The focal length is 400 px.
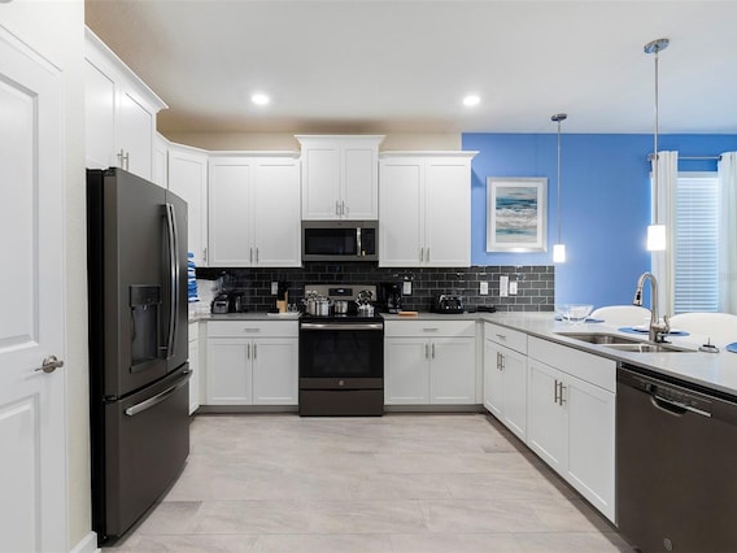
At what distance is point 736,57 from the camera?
9.46ft

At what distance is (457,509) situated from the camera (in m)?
2.21

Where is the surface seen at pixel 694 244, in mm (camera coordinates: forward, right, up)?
(4313, 3397, 334)

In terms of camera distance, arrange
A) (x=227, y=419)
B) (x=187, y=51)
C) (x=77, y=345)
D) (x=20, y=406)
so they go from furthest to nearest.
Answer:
(x=227, y=419), (x=187, y=51), (x=77, y=345), (x=20, y=406)

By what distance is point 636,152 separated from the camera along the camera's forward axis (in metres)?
4.34

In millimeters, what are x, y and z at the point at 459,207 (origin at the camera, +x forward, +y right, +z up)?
(3980, 899, 689)

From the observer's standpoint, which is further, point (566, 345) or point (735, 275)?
point (735, 275)

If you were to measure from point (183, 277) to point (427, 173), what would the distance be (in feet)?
8.29

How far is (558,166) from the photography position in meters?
4.31

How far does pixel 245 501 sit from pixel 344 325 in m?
1.67

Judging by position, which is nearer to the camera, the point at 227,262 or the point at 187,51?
the point at 187,51

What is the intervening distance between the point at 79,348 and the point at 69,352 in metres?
0.07

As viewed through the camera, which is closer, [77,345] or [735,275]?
[77,345]

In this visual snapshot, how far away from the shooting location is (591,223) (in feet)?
14.1

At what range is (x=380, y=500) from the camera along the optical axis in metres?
2.28

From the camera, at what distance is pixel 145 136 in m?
2.47

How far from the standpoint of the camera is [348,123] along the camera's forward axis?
13.0 feet

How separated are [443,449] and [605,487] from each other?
119cm

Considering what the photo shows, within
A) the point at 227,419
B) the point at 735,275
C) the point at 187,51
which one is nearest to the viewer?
the point at 187,51

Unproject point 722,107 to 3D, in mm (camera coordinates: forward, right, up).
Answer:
(3697, 3146, 1512)

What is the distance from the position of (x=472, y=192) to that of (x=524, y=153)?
68 centimetres

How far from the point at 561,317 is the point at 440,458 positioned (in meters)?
1.51

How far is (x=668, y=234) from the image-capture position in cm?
424
